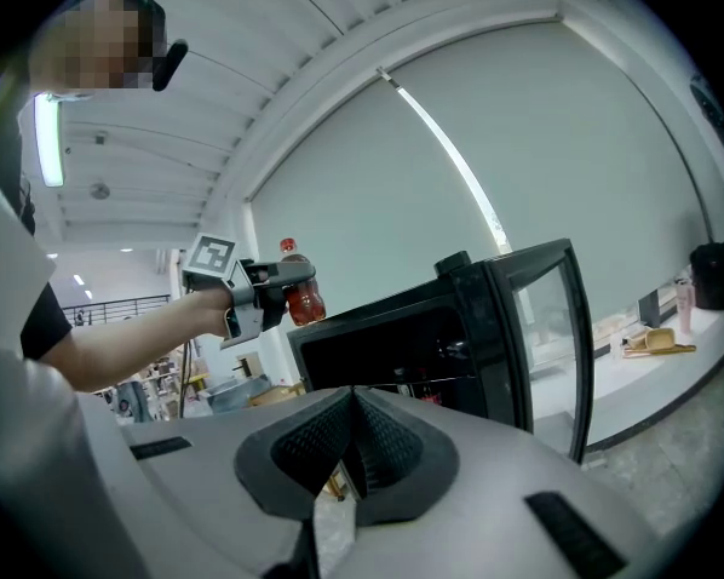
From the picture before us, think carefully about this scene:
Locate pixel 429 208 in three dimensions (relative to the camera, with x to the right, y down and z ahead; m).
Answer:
(0.362, -0.432, 0.913)

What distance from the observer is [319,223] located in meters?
1.27

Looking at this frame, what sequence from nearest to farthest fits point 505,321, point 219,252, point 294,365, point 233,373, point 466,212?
1. point 505,321
2. point 219,252
3. point 466,212
4. point 294,365
5. point 233,373

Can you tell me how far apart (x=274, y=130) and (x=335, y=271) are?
1.40 meters

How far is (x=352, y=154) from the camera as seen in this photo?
3.627 ft

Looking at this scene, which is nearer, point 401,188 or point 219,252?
point 219,252

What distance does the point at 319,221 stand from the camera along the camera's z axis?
50.01 inches

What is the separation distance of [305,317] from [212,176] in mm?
2437

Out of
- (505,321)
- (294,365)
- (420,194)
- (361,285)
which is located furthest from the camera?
(294,365)

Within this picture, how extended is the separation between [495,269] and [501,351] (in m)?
0.07

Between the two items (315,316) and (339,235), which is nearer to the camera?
(315,316)

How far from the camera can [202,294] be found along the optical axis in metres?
0.20

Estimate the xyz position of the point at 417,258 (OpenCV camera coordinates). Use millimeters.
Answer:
(298, -167, 965)

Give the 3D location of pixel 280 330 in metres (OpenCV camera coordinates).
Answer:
(-0.727, 0.362, 1.521)

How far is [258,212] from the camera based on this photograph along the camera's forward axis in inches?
65.45

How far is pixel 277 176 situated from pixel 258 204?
37.8 centimetres

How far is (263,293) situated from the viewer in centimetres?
28.2

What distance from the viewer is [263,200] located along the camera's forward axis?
162.0cm

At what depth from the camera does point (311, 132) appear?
127.7 centimetres

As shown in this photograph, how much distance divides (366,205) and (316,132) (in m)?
0.92

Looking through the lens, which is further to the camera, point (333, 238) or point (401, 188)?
point (333, 238)

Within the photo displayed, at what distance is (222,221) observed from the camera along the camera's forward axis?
171.1 centimetres

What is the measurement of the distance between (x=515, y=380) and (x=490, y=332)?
0.05 m
